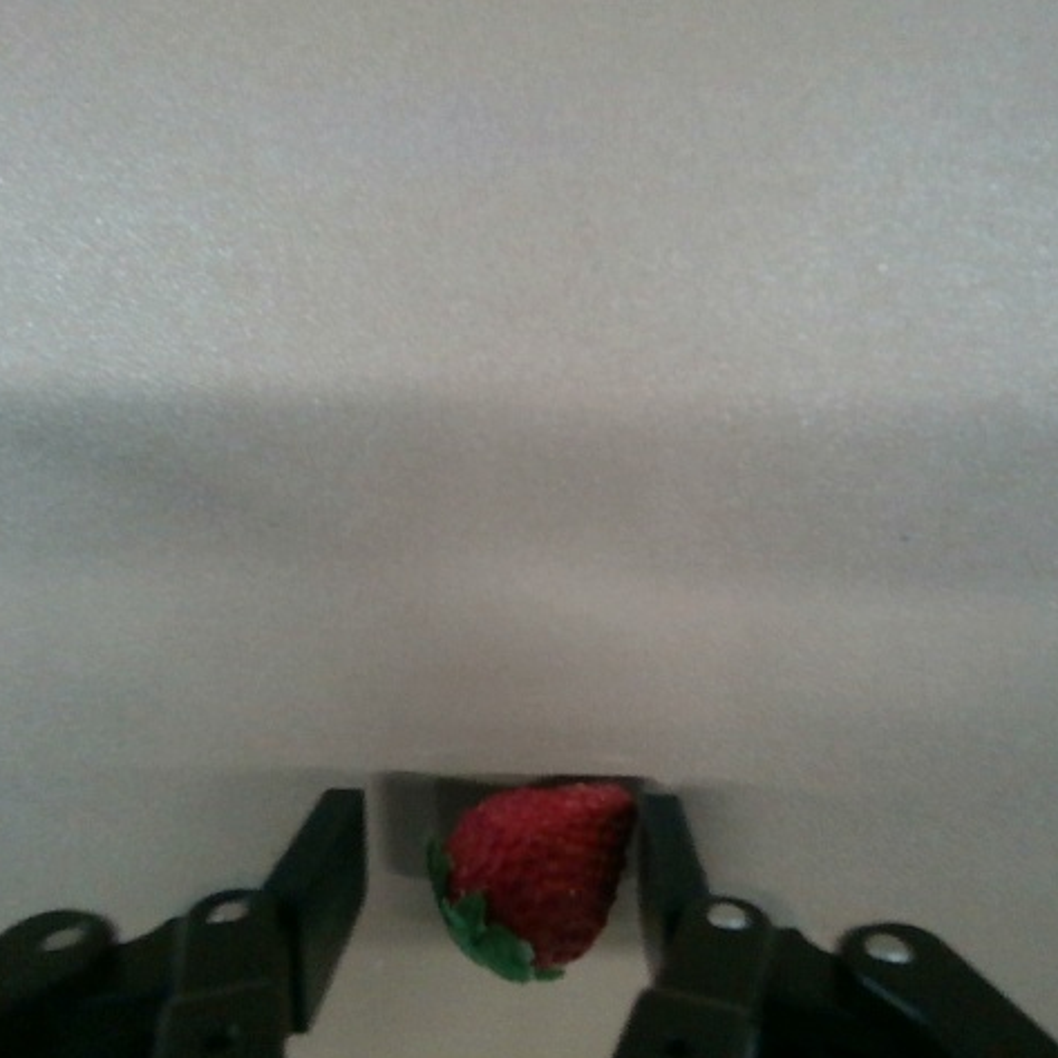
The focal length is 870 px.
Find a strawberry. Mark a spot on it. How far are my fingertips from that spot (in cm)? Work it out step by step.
Where the fingertips would meet: pixel (500, 869), depth ≈ 16.4 cm
Strawberry: pixel (526, 873), depth ≈ 13.9 cm
Forward = object depth - fingertip depth = 13.9 - 16.4 = -2.5 cm
Right of the fingertips ≈ 0.6 cm
Down from the fingertips ≈ -0.9 cm
Distance = √(forward² + right² + down²) = √((-2.5)² + 0.6² + (-0.9)²) = 2.7 cm
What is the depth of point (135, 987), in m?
0.11
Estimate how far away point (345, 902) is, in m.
0.15
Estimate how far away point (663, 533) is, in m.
0.15
